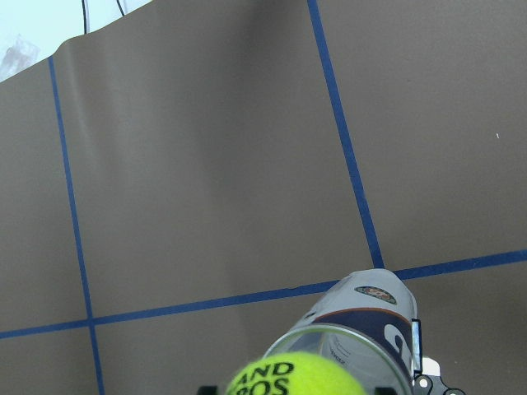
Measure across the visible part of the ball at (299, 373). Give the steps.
Real size: about 3.9 cm
Edges: (237, 373), (349, 373)
Apparent size = 349 - 237 = 112 px
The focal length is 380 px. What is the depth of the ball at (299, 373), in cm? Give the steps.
Distance from the camera = focal length * real size / apparent size = 380 * 3.9 / 112 = 13.2 cm
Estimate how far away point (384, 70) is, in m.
0.389
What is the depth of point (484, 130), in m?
0.353
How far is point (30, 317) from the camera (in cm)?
57.9
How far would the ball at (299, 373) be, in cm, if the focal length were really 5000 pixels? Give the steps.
Distance from the camera = focal length * real size / apparent size = 5000 * 3.9 / 112 = 174.1 cm
